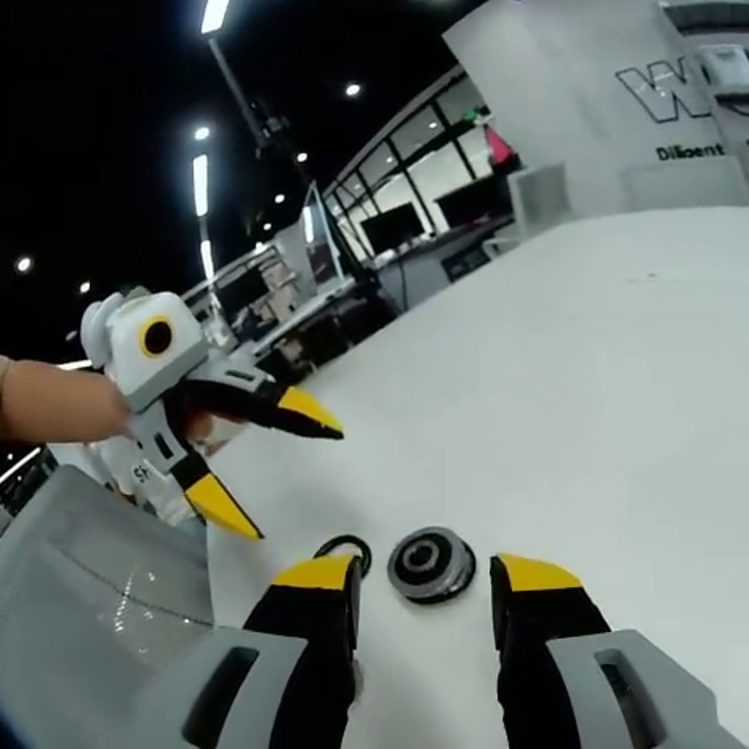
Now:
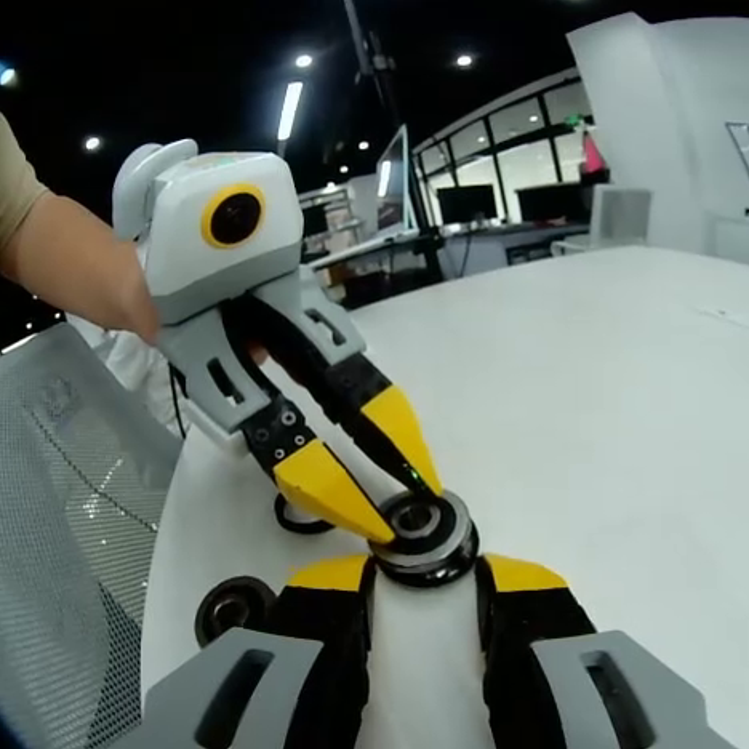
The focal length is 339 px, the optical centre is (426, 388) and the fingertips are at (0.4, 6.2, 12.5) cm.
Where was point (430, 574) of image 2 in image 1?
[439, 594]
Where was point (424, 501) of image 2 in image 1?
[422, 538]
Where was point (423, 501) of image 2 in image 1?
[421, 538]
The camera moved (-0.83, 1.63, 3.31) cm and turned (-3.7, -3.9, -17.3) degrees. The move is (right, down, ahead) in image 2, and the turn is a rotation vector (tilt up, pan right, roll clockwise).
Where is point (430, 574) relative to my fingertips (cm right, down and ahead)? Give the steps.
In image 1: (439, 594)
Lens distortion: too large to triangulate
Depth ≈ 11.3 cm
Right of the camera ≈ 0.2 cm
Down from the camera ≈ 6.9 cm
From the fingertips = (right, down, depth) - fingertips = (0.2, 6.9, 11.3) - (0.4, 6.2, 12.5) = (-0.2, 0.7, -1.2) cm
Between the fingers? yes
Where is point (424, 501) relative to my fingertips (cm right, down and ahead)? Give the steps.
In image 1: (422, 538)
Lens distortion: too large to triangulate
Depth ≈ 13.2 cm
Right of the camera ≈ -0.1 cm
Down from the camera ≈ 4.6 cm
From the fingertips = (right, down, depth) - fingertips = (-0.1, 4.6, 13.2) - (0.4, 6.2, 12.5) = (-0.5, -1.6, 0.7) cm
Between the fingers? maybe
